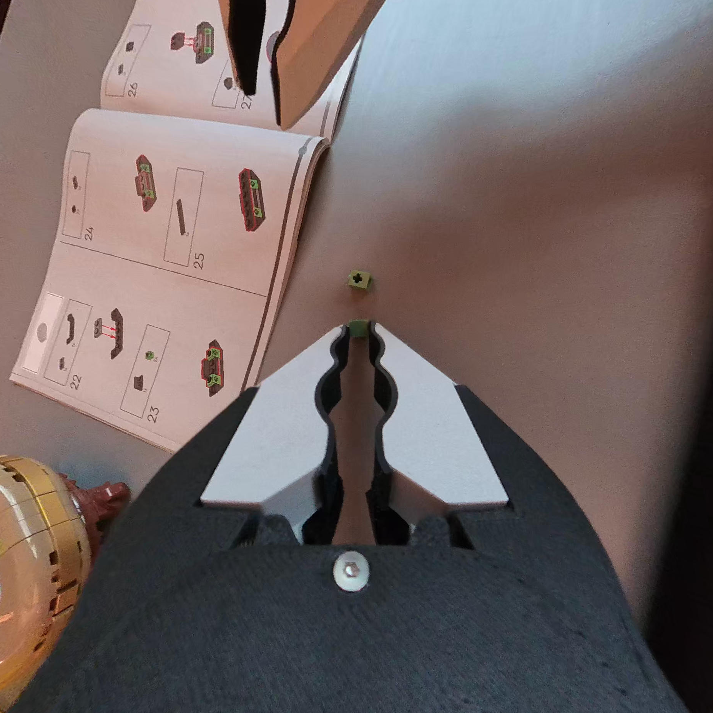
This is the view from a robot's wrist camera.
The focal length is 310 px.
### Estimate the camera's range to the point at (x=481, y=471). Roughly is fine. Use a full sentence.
From where the picture was taken, the point at (x=481, y=471) is about 7 cm away.

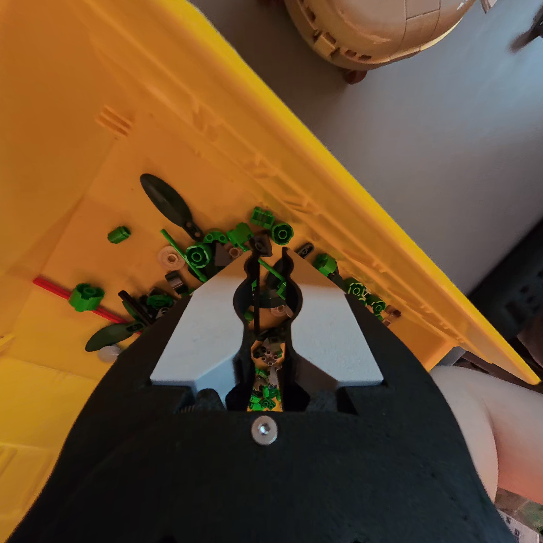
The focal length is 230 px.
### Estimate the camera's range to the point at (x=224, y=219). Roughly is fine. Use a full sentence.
From where the picture was taken, the point at (x=224, y=219) is about 15 cm away.

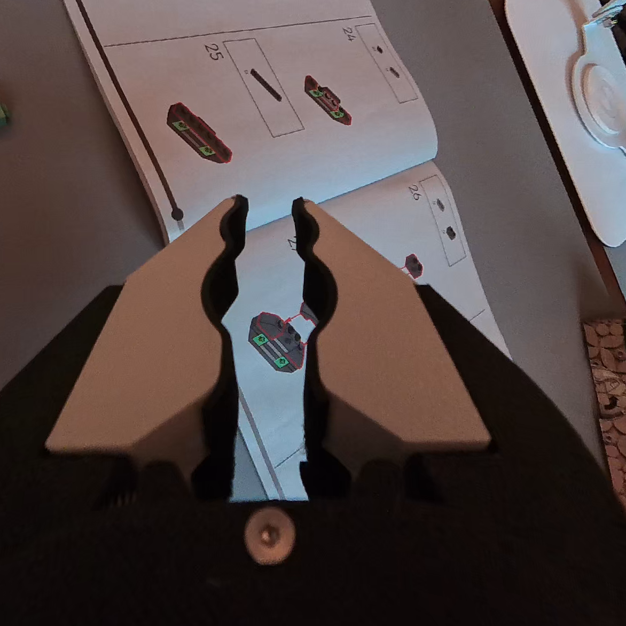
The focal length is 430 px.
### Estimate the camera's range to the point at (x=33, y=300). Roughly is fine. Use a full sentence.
From where the picture was taken, the point at (x=33, y=300) is about 15 cm away.

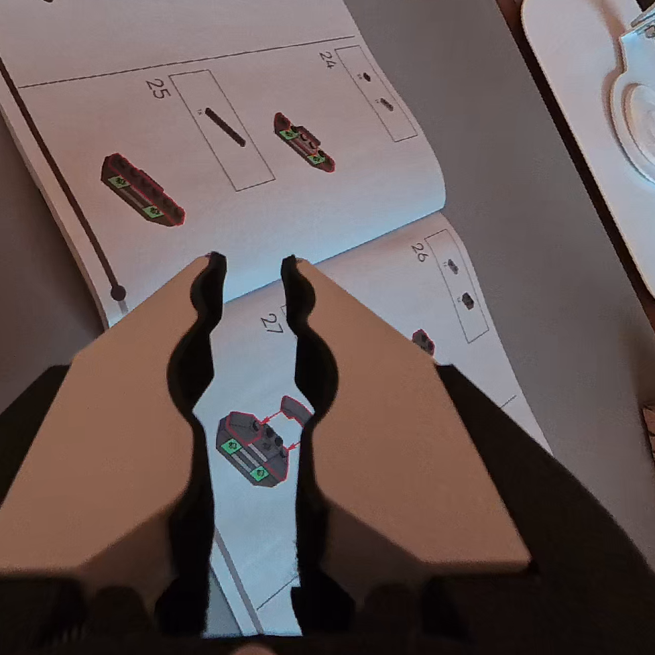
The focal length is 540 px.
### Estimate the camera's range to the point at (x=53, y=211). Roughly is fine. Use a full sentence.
From where the picture was taken, the point at (x=53, y=211) is about 16 cm away.

